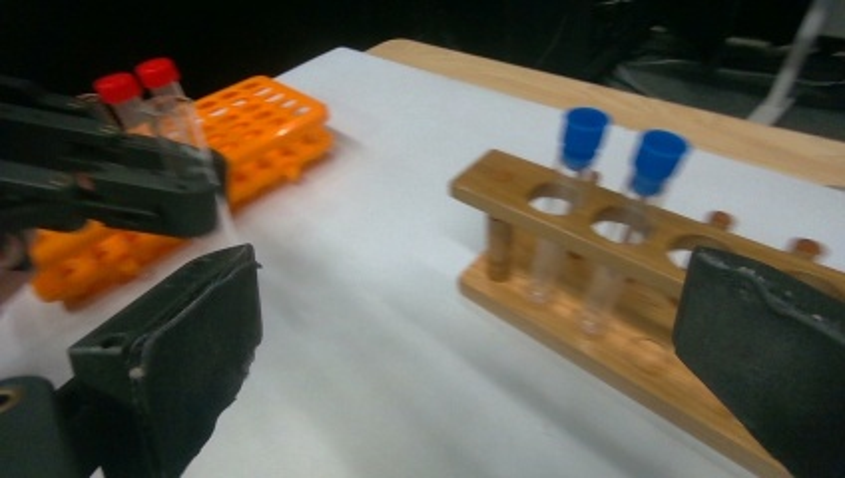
To reach the orange rack @ <262, 120>, does the blue cap @ <660, 152> need to go left or right, judging by the image? Answer: left
To get to the orange rack @ <262, 120>, which way along the depth axis does the blue cap @ <660, 152> move, closer to the camera or farther from it? Answer: farther
is a 30 millimetres opening between the fingers wide enough for the blue cap @ <660, 152>? (yes/no) Answer: yes
